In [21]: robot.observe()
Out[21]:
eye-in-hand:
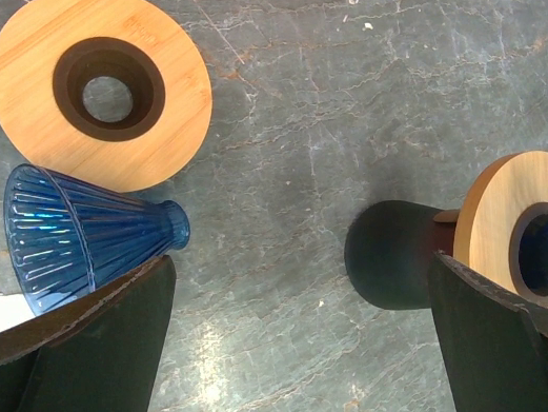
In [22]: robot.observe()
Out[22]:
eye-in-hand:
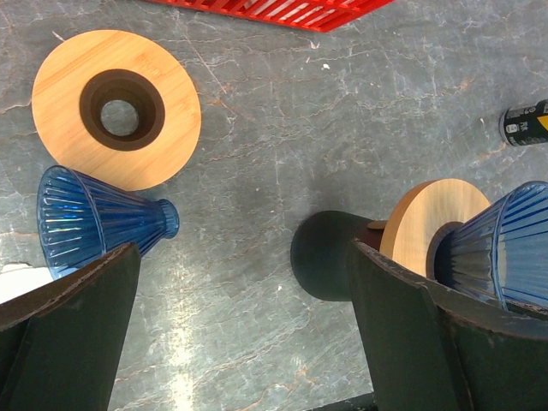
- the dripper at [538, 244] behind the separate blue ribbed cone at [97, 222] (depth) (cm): 4.2
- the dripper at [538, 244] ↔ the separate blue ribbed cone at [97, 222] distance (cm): 26.9
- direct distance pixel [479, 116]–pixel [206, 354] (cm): 47.1
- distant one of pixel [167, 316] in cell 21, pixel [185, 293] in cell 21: pixel [185, 293] in cell 21
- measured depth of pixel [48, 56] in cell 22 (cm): 26.4
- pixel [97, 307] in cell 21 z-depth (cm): 10.0
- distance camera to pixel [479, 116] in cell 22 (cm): 52.5
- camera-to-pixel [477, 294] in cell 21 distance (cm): 10.4
